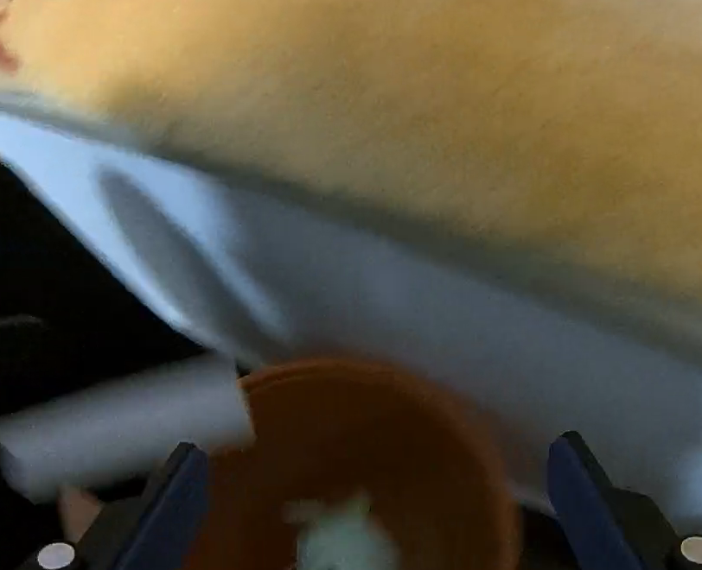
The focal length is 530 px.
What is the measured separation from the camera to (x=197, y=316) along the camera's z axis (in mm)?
553

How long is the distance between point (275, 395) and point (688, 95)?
12.64 inches

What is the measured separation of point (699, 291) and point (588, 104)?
6.0 cm

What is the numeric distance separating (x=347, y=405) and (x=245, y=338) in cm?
15.7

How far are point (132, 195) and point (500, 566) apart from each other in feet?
1.203

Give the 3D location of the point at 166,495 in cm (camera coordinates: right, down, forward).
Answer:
(-3.5, 3.9, 9.1)

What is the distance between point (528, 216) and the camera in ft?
0.475

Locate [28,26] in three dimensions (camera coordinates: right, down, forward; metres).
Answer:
(-0.185, -0.149, 0.235)

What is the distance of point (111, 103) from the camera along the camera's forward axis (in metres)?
0.218

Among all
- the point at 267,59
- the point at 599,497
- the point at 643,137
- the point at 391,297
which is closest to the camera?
the point at 599,497

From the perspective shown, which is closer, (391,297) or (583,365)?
(583,365)

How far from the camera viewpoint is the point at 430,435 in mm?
380

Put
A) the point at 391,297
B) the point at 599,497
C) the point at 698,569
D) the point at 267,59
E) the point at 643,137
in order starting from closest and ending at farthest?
the point at 698,569, the point at 599,497, the point at 643,137, the point at 267,59, the point at 391,297

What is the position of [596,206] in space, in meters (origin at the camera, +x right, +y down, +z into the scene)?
(0.066, -0.022, 0.131)

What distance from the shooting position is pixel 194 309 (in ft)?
1.754

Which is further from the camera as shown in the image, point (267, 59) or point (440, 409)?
point (440, 409)

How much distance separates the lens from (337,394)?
382 mm

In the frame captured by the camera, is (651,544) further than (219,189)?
No

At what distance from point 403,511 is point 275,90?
44.5 cm

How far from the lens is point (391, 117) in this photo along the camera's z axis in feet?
0.513

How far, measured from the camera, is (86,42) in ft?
0.712

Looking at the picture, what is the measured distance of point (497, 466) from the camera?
304mm

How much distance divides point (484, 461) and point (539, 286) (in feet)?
0.589
